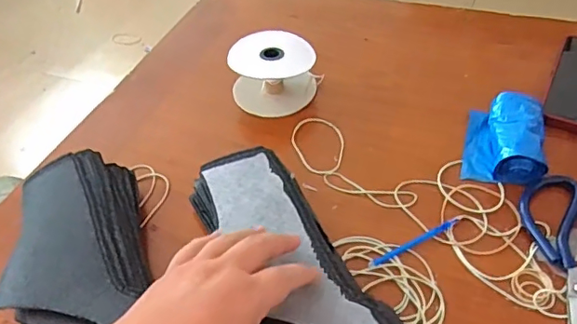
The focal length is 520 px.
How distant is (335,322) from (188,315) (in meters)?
0.115

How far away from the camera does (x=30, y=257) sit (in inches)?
17.94

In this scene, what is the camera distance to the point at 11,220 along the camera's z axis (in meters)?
0.517

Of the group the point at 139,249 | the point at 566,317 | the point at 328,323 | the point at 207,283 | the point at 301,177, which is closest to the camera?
the point at 207,283

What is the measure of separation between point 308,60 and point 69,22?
1.320m

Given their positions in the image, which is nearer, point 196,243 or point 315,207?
point 196,243

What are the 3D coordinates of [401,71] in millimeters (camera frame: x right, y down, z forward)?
(144, -115, 666)

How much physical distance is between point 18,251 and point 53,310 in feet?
0.265

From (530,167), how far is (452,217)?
0.295ft

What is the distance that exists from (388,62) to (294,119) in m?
0.160

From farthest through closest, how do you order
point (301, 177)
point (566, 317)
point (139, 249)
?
point (301, 177), point (139, 249), point (566, 317)

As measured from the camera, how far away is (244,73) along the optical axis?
2.034 feet

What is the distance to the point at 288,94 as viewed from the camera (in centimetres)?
64.3

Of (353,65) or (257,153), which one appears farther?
(353,65)

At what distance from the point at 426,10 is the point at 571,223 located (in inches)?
15.23

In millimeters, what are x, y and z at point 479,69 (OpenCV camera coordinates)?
(239, -116, 655)

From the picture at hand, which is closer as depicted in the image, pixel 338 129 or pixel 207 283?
pixel 207 283

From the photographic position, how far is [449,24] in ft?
2.369

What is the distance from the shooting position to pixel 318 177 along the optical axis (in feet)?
1.788

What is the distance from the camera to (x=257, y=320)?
0.337m

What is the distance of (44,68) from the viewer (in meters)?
1.520

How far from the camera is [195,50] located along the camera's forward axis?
2.364 feet

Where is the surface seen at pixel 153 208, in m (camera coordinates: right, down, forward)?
(-0.138, 0.047, 0.534)
